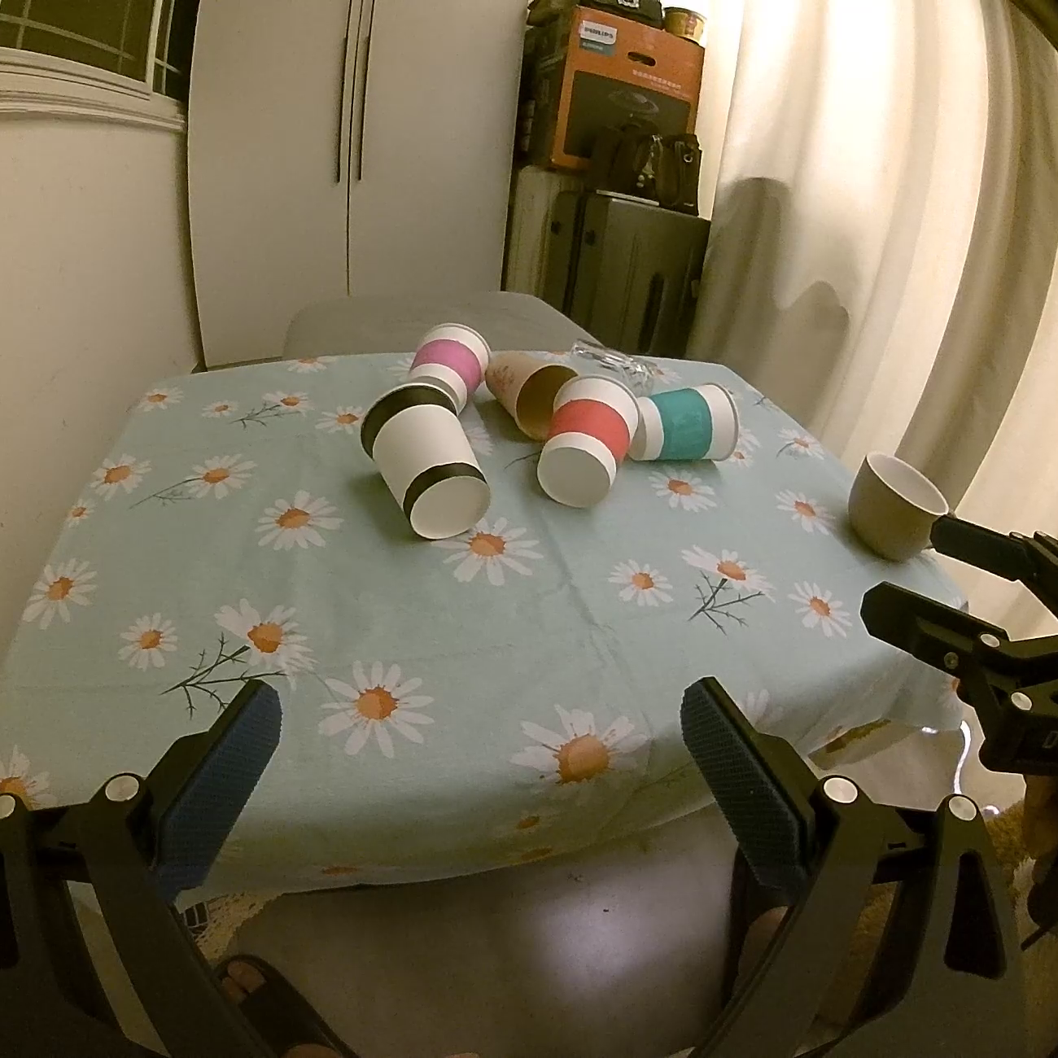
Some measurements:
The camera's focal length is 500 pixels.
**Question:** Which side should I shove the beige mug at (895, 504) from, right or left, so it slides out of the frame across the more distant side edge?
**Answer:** right

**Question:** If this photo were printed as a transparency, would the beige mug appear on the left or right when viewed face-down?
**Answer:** left

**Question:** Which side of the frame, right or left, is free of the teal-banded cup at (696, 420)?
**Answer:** left

